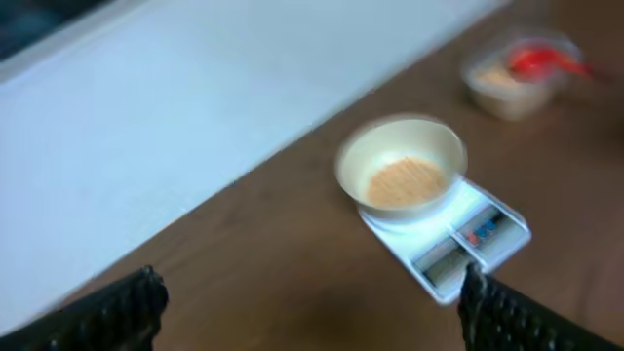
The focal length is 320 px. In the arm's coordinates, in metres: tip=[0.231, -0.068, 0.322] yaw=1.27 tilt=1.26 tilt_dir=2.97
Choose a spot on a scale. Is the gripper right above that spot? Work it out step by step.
Scale: at (475, 230)
Spot straight below the gripper: below the picture
Gap right in the picture ≈ 0.107 m
Gap up in the picture ≈ 0.198 m
Picture right, in the arm's axes = (cos(yaw), sin(yaw)) = (cos(1.27), sin(1.27)) = (0.296, 0.955)
Picture up, in the arm's axes = (-sin(yaw), cos(yaw)) = (-0.955, 0.296)
Move = gap right × picture right + gap up × picture up = 0.107 × (0.296, 0.955) + 0.198 × (-0.955, 0.296) = (-0.157, 0.161) m
Goal = tip + move = (0.231, -0.068) + (-0.157, 0.161) = (0.074, 0.093) m
Distance to move = √((-0.157)² + 0.161²) = 0.225 m
Lined up (within 0.02 m)? 0.225 ≥ 0.02, so no
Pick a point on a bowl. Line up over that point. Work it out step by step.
Bowl: at (406, 136)
Spot straight below the gripper: below the picture
Gap right in the picture ≈ 0.055 m
Gap up in the picture ≈ 0.349 m
Picture right, in the arm's axes = (cos(yaw), sin(yaw)) = (cos(1.27), sin(1.27)) = (0.296, 0.955)
Picture up, in the arm's axes = (-sin(yaw), cos(yaw)) = (-0.955, 0.296)
Move = gap right × picture right + gap up × picture up = 0.055 × (0.296, 0.955) + 0.349 × (-0.955, 0.296) = (-0.317, 0.156) m
Goal = tip + move = (0.231, -0.068) + (-0.317, 0.156) = (-0.086, 0.088) m
Distance to move = √((-0.317)² + 0.156²) = 0.353 m
Already lined up (within 0.02 m)? 0.353 ≥ 0.02, so no
